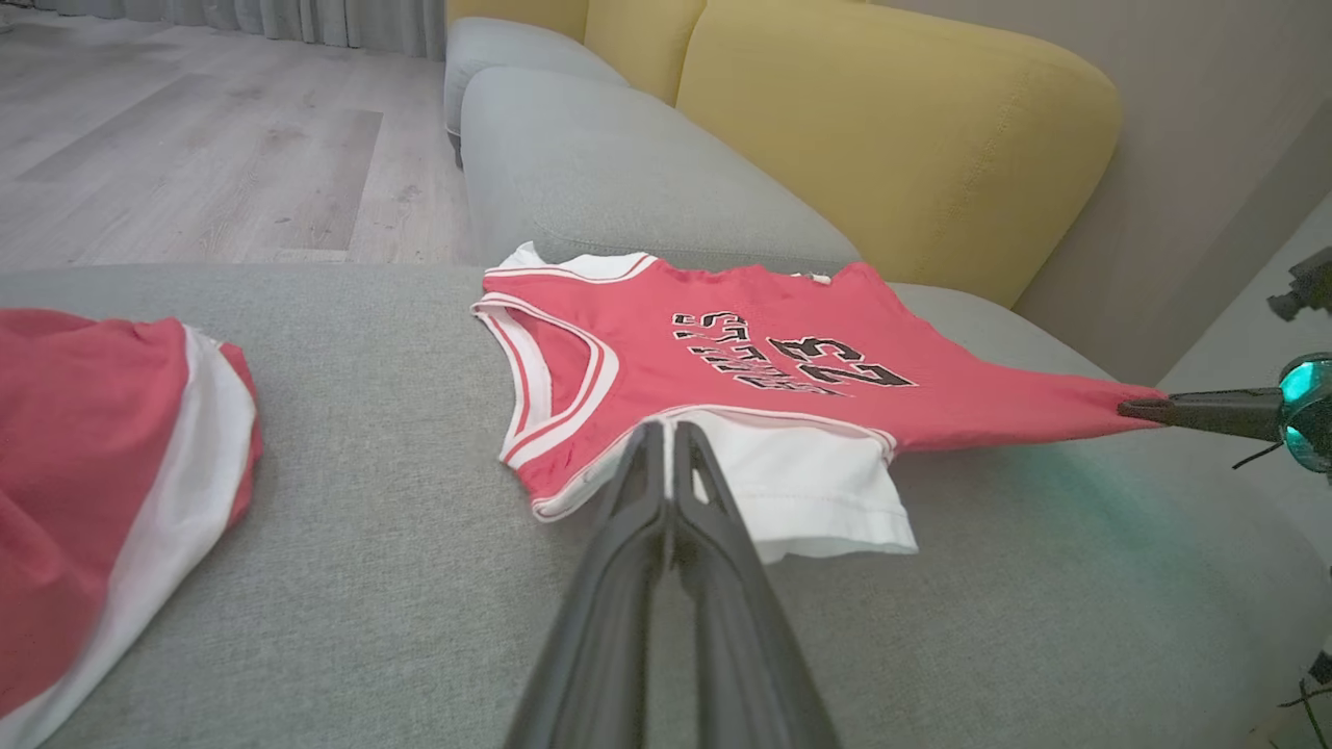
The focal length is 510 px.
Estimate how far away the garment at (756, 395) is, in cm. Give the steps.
Real size ≈ 40.4 cm
Edges: (513, 374), (1135, 428)
Size in the image = √((1135 - 513)² + (428 - 374)²) = 624 px
Depth = focal length × real size / size in the image = 510 × 40.4 / 624 = 33.0 cm
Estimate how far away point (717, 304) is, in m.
0.44
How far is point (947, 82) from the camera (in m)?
0.74
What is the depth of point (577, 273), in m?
0.43
